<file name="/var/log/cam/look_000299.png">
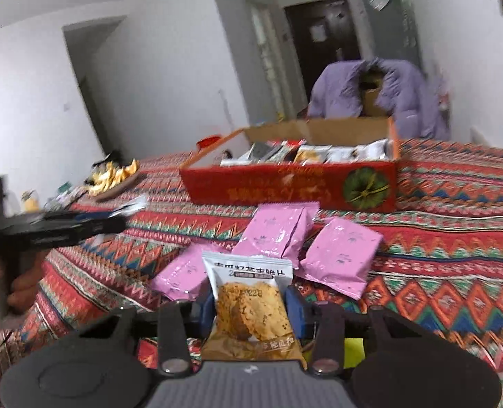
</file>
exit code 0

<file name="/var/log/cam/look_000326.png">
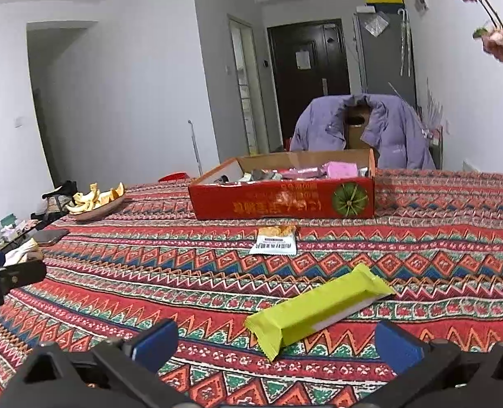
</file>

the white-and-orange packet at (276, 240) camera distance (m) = 0.43
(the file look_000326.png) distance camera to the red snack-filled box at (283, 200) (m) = 0.50
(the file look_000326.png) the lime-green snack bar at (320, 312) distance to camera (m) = 0.26
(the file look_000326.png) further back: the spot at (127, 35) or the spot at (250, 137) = spot at (250, 137)
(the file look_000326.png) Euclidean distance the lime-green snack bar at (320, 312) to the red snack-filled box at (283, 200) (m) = 0.26
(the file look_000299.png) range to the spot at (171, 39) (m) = 2.56
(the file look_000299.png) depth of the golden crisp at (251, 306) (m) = 0.11
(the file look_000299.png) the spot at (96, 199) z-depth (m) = 0.66
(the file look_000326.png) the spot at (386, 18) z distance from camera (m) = 2.40
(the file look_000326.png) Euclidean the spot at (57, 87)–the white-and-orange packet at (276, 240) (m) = 4.46
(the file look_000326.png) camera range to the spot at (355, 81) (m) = 4.29
